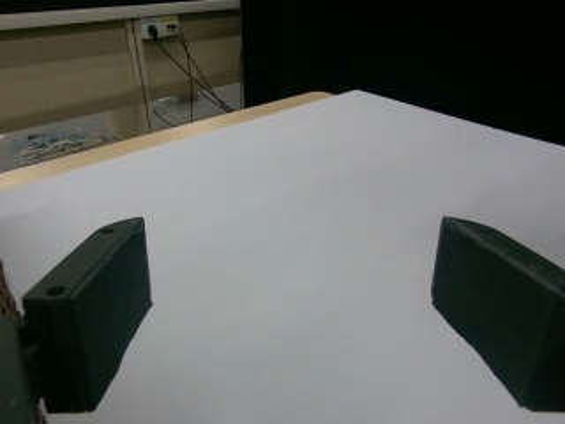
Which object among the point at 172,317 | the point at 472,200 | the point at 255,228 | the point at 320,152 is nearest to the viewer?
the point at 172,317

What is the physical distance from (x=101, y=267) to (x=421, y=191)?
1.275 ft

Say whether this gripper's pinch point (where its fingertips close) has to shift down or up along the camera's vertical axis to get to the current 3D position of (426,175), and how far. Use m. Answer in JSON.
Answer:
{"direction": "up", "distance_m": 0.049}

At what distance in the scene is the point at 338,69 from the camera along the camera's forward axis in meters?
1.364

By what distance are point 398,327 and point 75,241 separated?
0.890 feet

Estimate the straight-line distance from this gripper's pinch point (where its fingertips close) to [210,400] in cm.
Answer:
14.5

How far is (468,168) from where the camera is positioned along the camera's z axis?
0.461 meters

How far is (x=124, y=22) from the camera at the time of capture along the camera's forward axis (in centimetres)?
152.4

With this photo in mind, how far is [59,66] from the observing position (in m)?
1.440

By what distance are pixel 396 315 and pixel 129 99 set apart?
1.721 metres

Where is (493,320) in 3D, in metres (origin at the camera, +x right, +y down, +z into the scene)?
(0.044, 0.023, 0.082)

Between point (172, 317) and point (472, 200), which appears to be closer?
point (172, 317)

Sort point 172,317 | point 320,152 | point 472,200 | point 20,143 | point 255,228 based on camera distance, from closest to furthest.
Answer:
point 172,317
point 255,228
point 472,200
point 320,152
point 20,143

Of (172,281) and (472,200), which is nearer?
(172,281)

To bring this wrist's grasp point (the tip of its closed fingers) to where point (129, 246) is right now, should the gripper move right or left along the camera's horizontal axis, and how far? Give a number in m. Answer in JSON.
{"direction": "left", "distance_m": 0.038}

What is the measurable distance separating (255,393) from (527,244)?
0.272 metres

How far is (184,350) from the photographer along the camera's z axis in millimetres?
237

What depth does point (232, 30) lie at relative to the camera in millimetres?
1871

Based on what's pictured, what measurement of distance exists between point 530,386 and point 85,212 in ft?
1.229

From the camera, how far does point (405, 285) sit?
0.971ft

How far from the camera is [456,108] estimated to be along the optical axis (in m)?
1.035

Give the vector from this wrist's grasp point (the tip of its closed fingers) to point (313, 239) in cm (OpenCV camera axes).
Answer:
(2.3, 1.6, 22.5)

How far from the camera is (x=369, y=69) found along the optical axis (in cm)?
124.4

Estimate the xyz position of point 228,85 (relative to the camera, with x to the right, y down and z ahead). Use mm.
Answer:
(-285, -664, 2003)

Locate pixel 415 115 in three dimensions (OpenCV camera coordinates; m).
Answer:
(0.211, -0.153, 0.620)

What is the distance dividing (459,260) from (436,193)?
34.4 centimetres

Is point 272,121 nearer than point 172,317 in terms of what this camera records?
No
